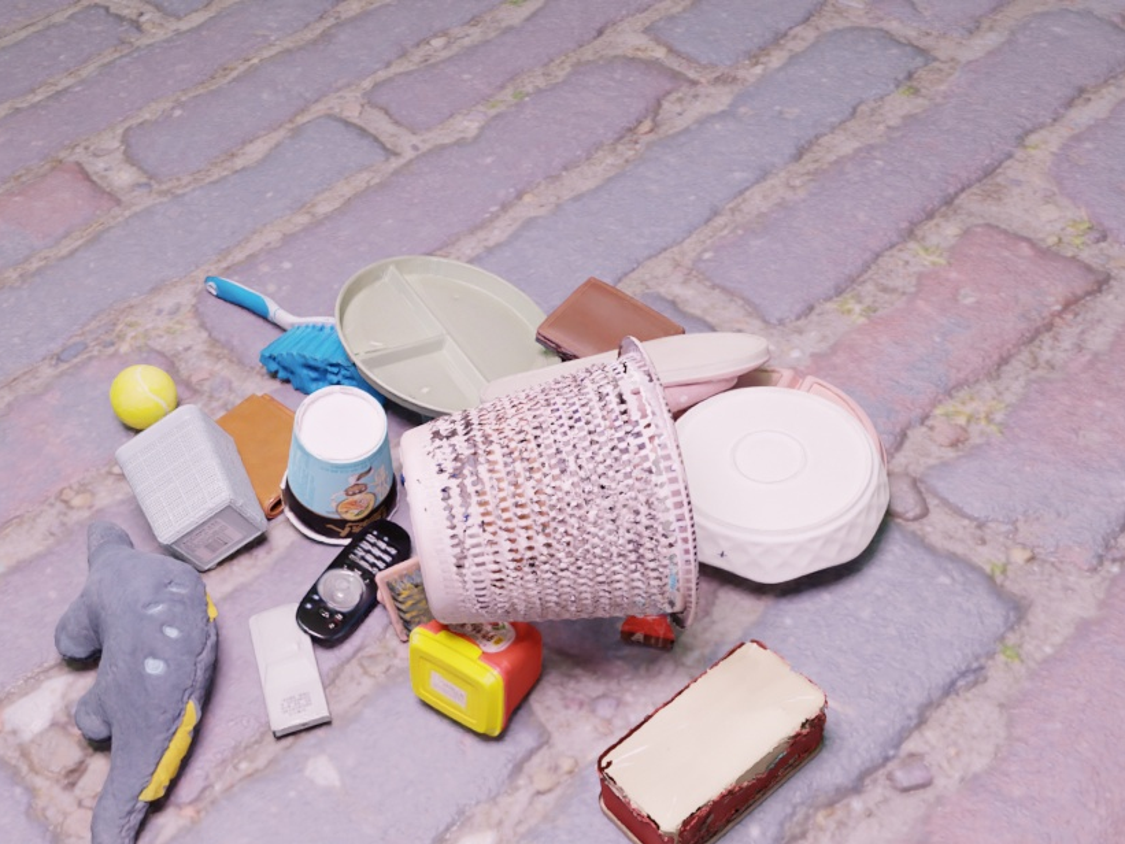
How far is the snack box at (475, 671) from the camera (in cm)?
99.5
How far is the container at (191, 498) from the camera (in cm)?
113.0
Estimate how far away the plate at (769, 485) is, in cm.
107.4
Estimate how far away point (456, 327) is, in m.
1.230
